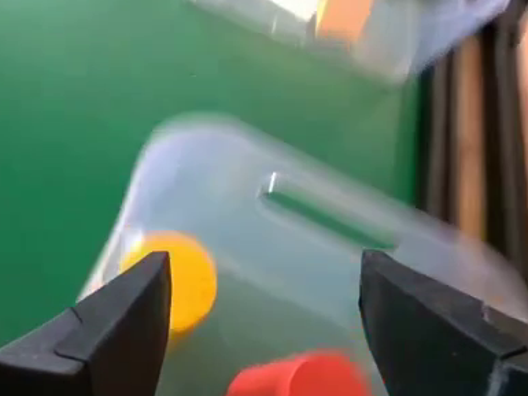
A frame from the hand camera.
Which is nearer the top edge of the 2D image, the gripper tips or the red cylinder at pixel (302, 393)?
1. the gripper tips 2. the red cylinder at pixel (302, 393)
1
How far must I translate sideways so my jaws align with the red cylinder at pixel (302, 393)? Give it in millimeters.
Right by 13 millimeters
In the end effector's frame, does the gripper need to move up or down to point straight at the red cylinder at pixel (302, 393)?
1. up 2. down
2
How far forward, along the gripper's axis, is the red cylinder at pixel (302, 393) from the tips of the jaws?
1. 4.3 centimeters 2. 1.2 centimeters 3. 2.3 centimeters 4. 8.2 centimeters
2
